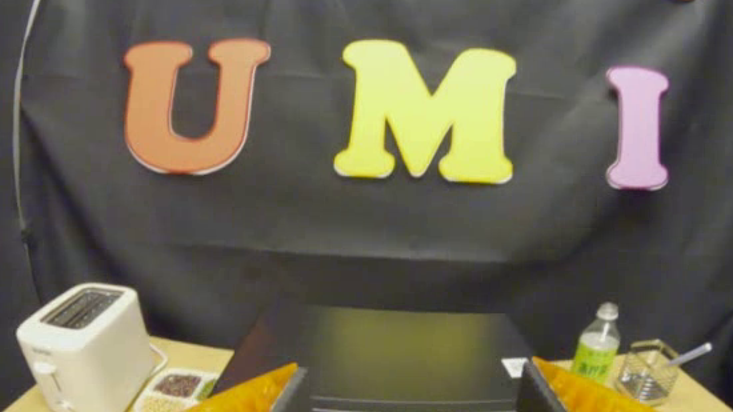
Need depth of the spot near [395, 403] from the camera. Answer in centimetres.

33.0cm

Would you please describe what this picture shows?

A robot's orange-tipped gripper faces a dark boxy object, with a white toaster on one side and a bottle and a clear container on the other, in front of a black backdrop with the letters U, M and I.

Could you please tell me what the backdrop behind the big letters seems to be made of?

It seems to be made of fabric.

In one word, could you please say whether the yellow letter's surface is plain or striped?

Plain

